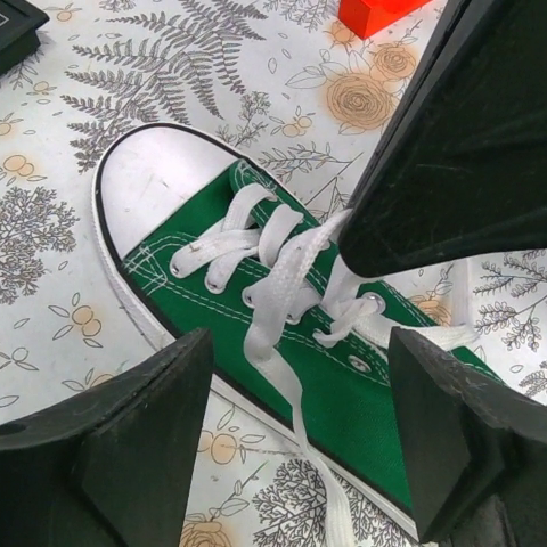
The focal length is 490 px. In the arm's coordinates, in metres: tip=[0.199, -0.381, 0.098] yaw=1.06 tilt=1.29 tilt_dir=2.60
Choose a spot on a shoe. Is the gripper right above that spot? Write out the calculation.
Shoe: at (222, 261)
Where the gripper would land: (285, 374)
Offset right in the image ≈ -0.026 m
Offset up in the image ≈ 0.040 m
Image right, in the arm's axes = (cos(yaw), sin(yaw)) = (cos(1.06), sin(1.06)) = (0.489, 0.872)
Image up, in the arm's axes = (-sin(yaw), cos(yaw)) = (-0.872, 0.489)
Move = offset right * image right + offset up * image up = -0.026 * (0.489, 0.872) + 0.040 * (-0.872, 0.489) = (-0.048, -0.003) m
Goal = tip + move = (0.199, -0.381) + (-0.048, -0.003) = (0.151, -0.384) m
Distance to move = sqrt((-0.048)^2 + (-0.003)^2) = 0.048 m
Lined up (within 0.02 m)? 0.048 >= 0.02, so no
